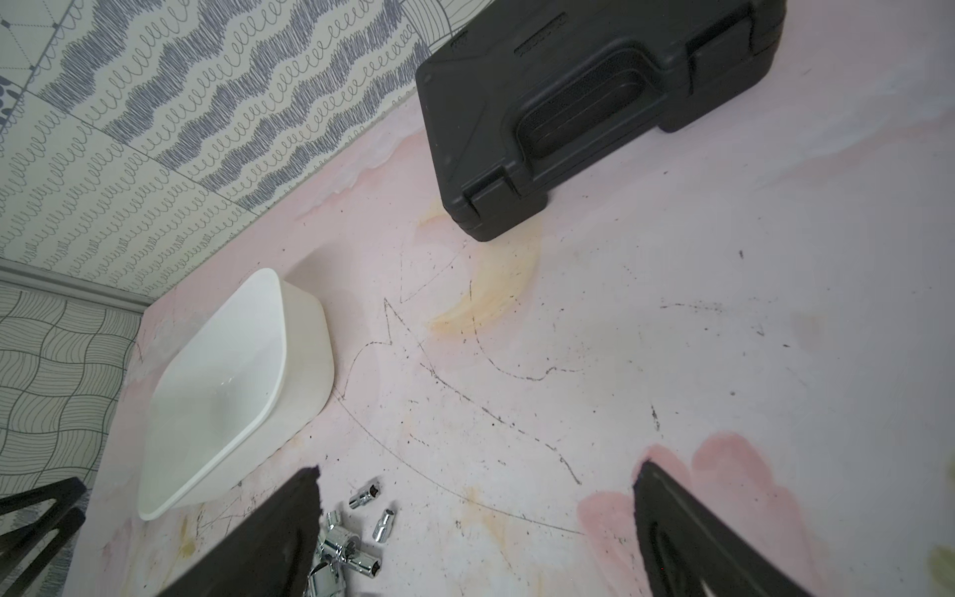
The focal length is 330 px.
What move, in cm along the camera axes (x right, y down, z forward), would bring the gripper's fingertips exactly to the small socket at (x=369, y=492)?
-8.4, 9.9, 17.4
